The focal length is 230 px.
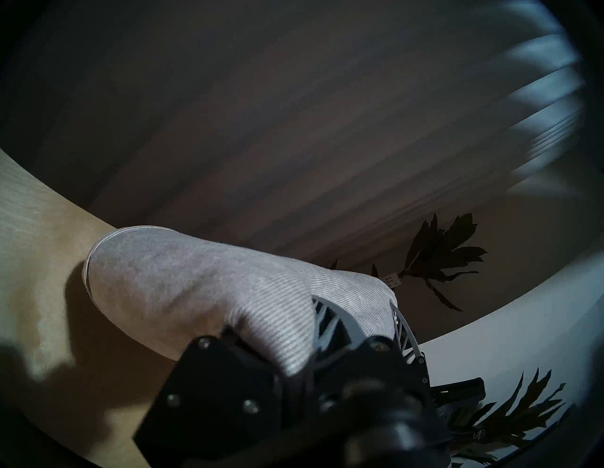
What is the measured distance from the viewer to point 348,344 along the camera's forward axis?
0.080 m

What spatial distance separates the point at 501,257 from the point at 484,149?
595 millimetres

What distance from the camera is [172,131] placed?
672 millimetres

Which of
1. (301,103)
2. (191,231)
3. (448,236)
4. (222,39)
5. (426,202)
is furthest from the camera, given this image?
(426,202)

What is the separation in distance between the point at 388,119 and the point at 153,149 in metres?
0.814

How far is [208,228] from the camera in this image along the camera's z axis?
1.020 m

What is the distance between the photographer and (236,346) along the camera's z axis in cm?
7.9

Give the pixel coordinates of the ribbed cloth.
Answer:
(202,294)

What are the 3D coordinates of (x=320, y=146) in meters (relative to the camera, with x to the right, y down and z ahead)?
(0.084, -0.311, 0.821)

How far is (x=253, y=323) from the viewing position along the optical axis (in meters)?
0.082

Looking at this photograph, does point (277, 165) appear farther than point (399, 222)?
No

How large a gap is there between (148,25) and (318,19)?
43.7 centimetres

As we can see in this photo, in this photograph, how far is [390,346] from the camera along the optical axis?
0.075 meters

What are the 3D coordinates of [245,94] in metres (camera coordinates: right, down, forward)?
(-0.151, -0.406, 0.638)

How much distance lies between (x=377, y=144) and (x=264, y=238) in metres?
0.662

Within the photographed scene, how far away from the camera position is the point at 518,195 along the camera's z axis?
1.255m

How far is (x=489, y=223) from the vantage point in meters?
1.231

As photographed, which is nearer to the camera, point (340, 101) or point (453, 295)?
point (340, 101)
